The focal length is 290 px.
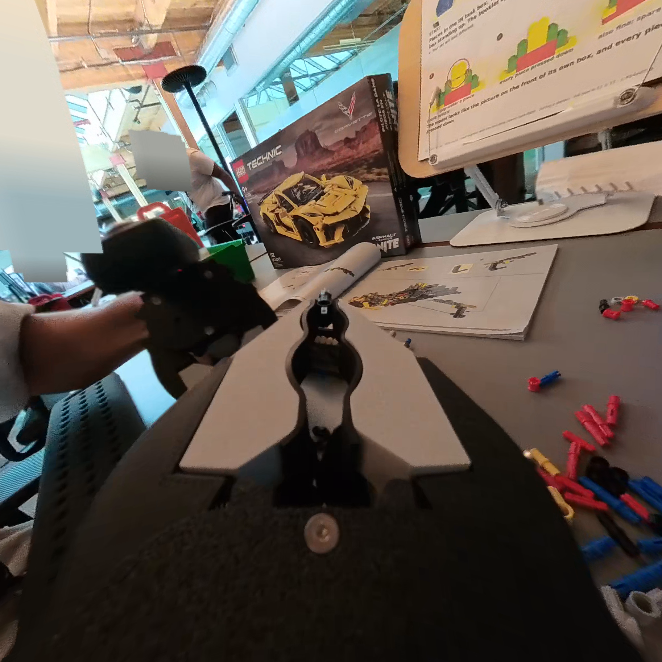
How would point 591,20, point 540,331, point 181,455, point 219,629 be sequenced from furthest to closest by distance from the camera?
1. point 591,20
2. point 540,331
3. point 181,455
4. point 219,629

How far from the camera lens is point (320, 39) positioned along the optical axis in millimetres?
4340

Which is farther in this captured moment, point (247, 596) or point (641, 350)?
point (641, 350)

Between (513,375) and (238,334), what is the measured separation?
0.691 ft

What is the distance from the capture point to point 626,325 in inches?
8.92

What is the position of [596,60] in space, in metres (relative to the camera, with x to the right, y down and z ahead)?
(0.255, -0.261, 0.287)

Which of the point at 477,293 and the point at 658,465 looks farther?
the point at 477,293

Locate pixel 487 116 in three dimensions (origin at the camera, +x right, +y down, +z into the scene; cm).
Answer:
(19.1, -26.3, 36.3)

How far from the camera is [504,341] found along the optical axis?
25.7 cm

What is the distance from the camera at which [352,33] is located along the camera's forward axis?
4184 mm

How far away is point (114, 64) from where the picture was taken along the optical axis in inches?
162.67

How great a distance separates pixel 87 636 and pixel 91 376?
385mm

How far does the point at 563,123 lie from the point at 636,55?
0.064m

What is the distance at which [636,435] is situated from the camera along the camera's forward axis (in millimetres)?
161

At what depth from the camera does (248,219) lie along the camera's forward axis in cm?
228.0

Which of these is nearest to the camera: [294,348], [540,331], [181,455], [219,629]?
[219,629]

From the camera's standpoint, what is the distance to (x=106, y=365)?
1.094 ft

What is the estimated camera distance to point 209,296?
0.699 ft

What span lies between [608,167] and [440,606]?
22.1 cm

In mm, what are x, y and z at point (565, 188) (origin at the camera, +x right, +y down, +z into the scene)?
(135, -82, 171)

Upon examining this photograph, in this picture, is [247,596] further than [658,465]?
No

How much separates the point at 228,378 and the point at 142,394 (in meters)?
0.424

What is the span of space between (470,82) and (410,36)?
13.1 centimetres
